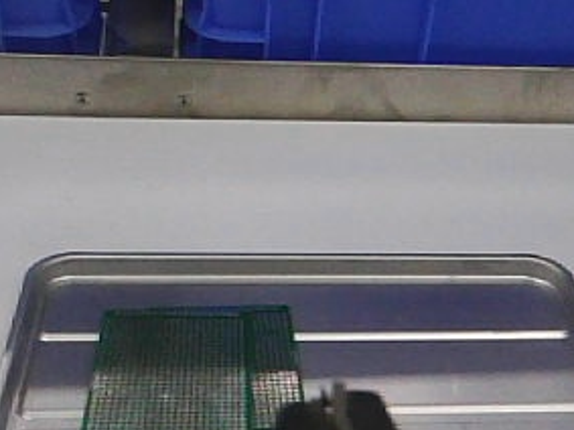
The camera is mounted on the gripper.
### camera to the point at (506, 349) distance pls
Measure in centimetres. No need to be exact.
41 centimetres.

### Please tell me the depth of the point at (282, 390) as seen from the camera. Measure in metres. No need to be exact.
0.38 metres.

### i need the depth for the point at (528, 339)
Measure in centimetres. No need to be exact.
41 centimetres.

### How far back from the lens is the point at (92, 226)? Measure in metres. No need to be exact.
0.47 metres.

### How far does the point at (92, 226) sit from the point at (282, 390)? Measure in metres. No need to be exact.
0.15 metres.

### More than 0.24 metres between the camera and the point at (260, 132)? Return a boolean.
True

